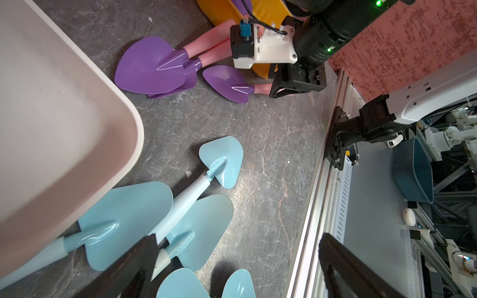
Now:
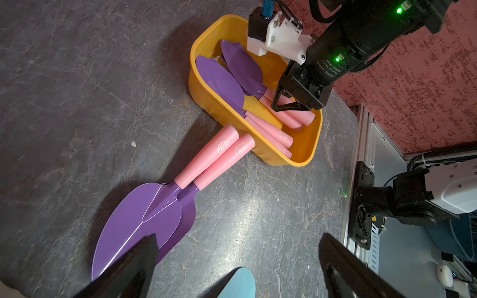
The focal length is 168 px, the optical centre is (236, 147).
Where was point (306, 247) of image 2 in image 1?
[287, 147]
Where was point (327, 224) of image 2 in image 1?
[306, 140]
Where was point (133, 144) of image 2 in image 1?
[150, 19]
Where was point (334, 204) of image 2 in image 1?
[313, 128]
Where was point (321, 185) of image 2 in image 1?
[303, 111]
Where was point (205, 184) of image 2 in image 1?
[206, 59]
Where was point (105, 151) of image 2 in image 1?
[128, 15]
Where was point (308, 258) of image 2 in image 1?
[288, 155]
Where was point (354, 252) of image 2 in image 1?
[328, 169]
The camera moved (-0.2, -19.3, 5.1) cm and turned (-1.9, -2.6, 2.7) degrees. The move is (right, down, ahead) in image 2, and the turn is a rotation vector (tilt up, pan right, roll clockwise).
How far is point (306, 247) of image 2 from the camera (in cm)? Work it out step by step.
Match in image 1: (287, 147)
Lens distortion: small, but non-square pixels can throw off triangulation
Estimated depth ≈ 31.3 cm
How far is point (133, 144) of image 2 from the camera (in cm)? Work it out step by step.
Match in image 1: (150, 19)
Lens distortion: small, but non-square pixels can throw off triangulation
Estimated depth ≈ 21.8 cm
